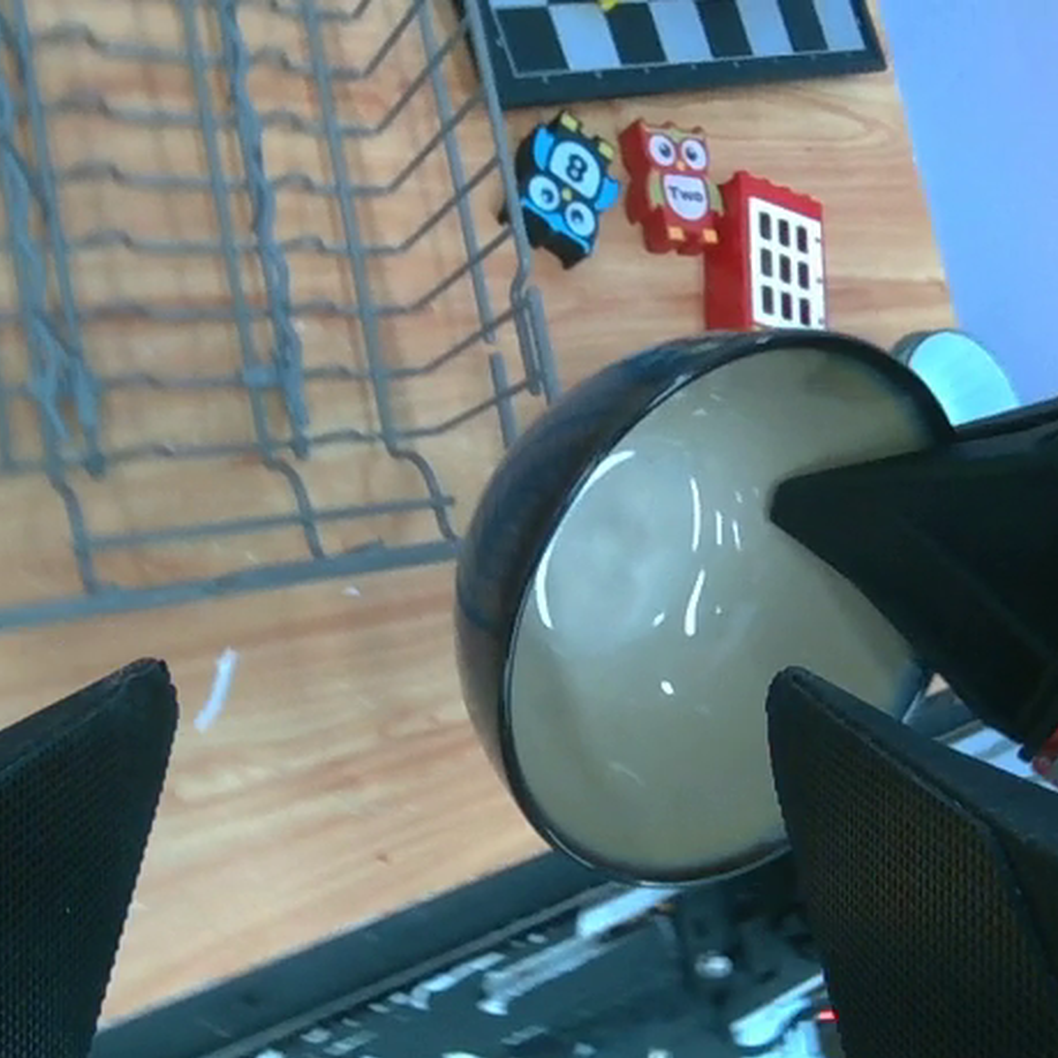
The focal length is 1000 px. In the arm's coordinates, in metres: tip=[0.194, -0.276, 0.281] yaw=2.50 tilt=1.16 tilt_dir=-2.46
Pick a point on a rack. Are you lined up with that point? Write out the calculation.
Rack: at (8, 310)
Where the gripper would land if lowered vertically: (121, 742)
Offset right in the picture ≈ -0.060 m
Offset up in the picture ≈ 0.160 m
Picture right, in the arm's axes = (cos(yaw), sin(yaw)) = (cos(2.50), sin(2.50)) = (-0.801, 0.598)
Picture up, in the arm's axes = (-sin(yaw), cos(yaw)) = (-0.598, -0.801)
Move = offset right × picture right + offset up × picture up = -0.060 × (-0.801, 0.598) + 0.160 × (-0.598, -0.801) = (-0.048, -0.164) m
New position = tip + move = (0.194, -0.276) + (-0.048, -0.164) = (0.146, -0.440) m
Length of the move = √((-0.048)² + (-0.164)²) = 0.171 m
Lined up (within 0.02 m)? 0.171 ≥ 0.02, so no
